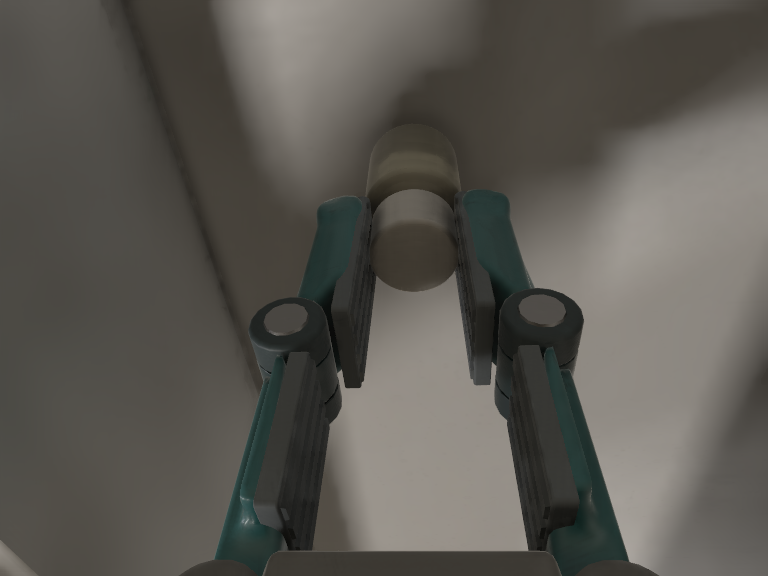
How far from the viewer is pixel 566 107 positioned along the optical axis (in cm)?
17.5

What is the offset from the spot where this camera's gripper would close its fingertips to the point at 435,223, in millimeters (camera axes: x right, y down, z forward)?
(5, -10, -5)

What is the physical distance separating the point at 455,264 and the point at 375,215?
0.024m

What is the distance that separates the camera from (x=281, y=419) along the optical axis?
0.287ft

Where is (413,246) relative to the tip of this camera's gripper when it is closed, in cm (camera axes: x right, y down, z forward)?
(0.0, -0.5, -0.2)

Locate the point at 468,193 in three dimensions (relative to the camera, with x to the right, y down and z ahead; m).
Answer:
(0.021, -0.023, 0.136)

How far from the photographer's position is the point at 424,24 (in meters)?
0.161

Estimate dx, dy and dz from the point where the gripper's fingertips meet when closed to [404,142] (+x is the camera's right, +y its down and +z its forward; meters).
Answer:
(-0.002, -0.036, 0.021)

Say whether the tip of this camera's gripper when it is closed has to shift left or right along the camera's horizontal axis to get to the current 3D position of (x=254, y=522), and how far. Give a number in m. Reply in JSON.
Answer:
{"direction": "left", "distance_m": 0.026}

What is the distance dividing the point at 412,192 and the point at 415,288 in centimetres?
2.4

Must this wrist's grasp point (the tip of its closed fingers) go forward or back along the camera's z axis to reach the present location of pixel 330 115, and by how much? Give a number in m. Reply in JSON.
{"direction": "forward", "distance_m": 0.043}

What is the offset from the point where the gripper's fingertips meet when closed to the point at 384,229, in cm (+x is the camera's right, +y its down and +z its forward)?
(-0.7, -0.9, -0.4)

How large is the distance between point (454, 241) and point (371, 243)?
2.0cm

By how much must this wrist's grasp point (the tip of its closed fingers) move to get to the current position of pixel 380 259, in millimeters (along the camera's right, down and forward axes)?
(-8, -2, 1)

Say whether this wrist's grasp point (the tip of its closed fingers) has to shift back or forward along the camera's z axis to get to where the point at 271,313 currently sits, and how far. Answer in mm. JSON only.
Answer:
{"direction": "back", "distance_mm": 31}

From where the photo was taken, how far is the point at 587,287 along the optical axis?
0.721ft

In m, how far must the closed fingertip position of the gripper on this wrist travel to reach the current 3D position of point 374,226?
0.014

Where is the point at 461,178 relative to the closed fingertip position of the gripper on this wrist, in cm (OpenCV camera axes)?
(1.9, -3.3, 5.6)

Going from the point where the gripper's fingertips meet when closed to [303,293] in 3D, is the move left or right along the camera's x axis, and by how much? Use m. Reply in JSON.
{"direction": "left", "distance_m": 0.024}

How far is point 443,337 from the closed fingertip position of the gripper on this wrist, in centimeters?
10.9
